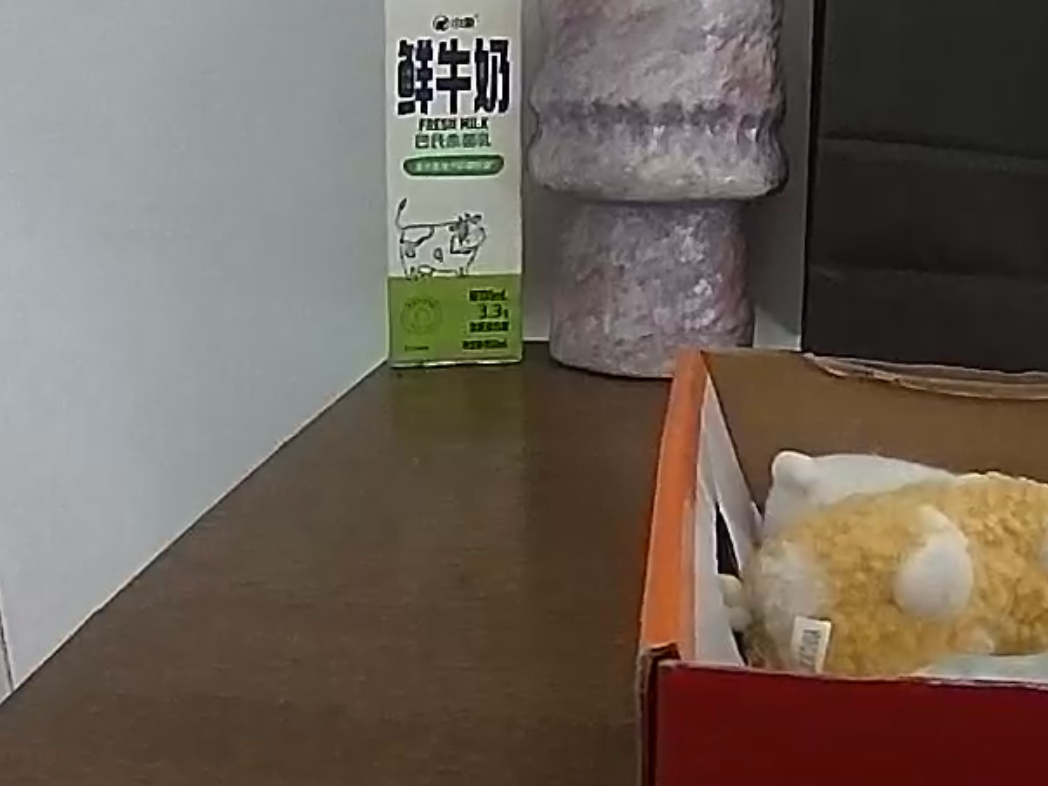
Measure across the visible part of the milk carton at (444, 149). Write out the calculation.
True size ≈ 6.9 cm
Edge pixels: (388, 149), (522, 149)
Size in pixels = 522 − 388 = 134 px
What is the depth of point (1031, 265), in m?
0.61
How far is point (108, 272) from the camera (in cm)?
77.0
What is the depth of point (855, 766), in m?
0.20
